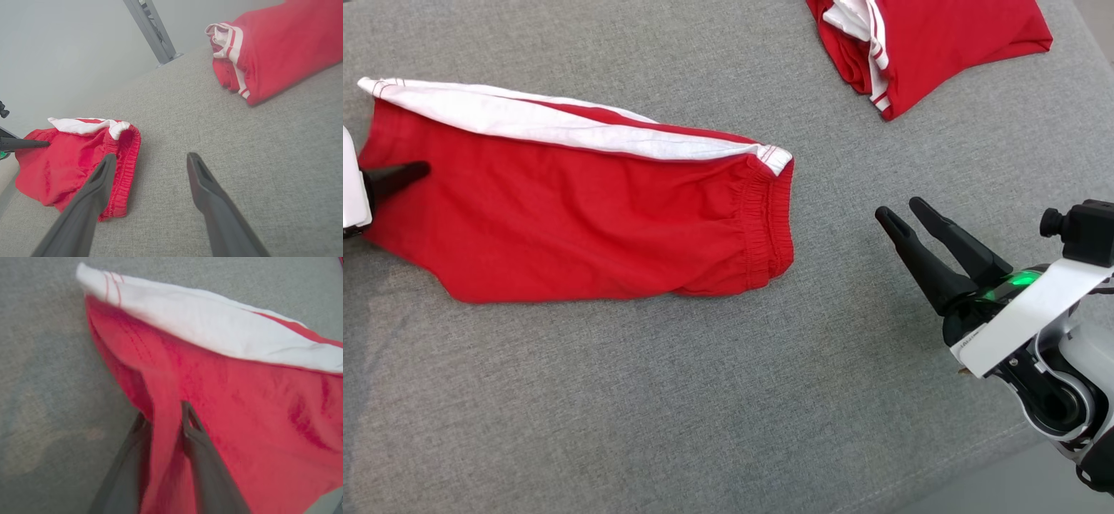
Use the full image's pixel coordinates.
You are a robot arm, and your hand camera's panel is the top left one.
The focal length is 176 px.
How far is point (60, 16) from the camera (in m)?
0.53
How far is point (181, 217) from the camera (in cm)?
14.1
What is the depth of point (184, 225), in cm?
13.7
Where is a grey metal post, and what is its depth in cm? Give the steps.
Location: (152, 30)
Opposite edges: (142, 33), (162, 22)
Size in pixels = √((162 - 142)² + (33 - 22)²) = 23 px
Physical size ≈ 6.9 cm
Depth = focal length × physical size / size in pixels = 176 × 6.9 / 23 = 52.8 cm
